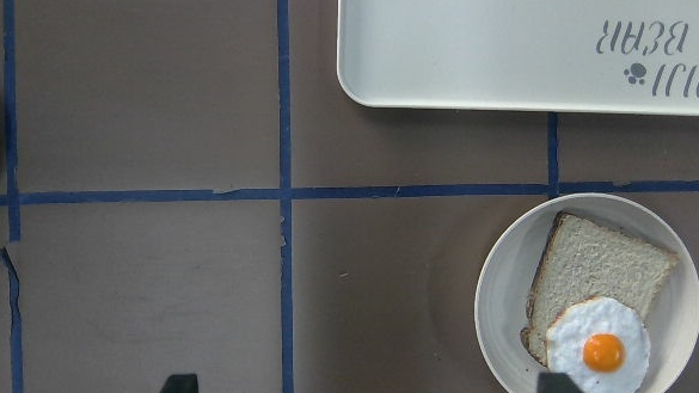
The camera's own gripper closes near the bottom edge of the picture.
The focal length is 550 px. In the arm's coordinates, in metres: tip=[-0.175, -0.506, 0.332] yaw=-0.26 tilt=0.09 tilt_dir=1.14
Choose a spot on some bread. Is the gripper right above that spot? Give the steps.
Bread: at (592, 259)
Where the gripper would land: (328, 248)
Offset right in the picture ~ 0.227 m
Offset up in the picture ~ -0.011 m
Picture right, in the arm's axes = (cos(yaw), sin(yaw)) = (cos(-0.26), sin(-0.26)) = (0.966, -0.257)
Picture up, in the arm's axes = (-sin(yaw), cos(yaw)) = (0.257, 0.966)
Move = offset right * picture right + offset up * picture up = 0.227 * (0.966, -0.257) + (-0.011) * (0.257, 0.966) = (0.216, -0.069) m
New position = tip + move = (-0.175, -0.506) + (0.216, -0.069) = (0.041, -0.575) m
Distance to move = sqrt(0.216**2 + (-0.069)**2) = 0.227 m
Lined up (within 0.02 m)? 0.227 >= 0.02, so no
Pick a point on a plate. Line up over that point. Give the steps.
Plate: at (512, 262)
Where the gripper would land: (328, 248)
Offset right in the picture ~ 0.163 m
Offset up in the picture ~ -0.014 m
Picture right, in the arm's axes = (cos(yaw), sin(yaw)) = (cos(-0.26), sin(-0.26)) = (0.966, -0.257)
Picture up, in the arm's axes = (-sin(yaw), cos(yaw)) = (0.257, 0.966)
Move = offset right * picture right + offset up * picture up = 0.163 * (0.966, -0.257) + (-0.014) * (0.257, 0.966) = (0.154, -0.055) m
New position = tip + move = (-0.175, -0.506) + (0.154, -0.055) = (-0.021, -0.561) m
Distance to move = sqrt(0.154**2 + (-0.055)**2) = 0.164 m
Lined up already (within 0.02 m)? 0.164 >= 0.02, so no
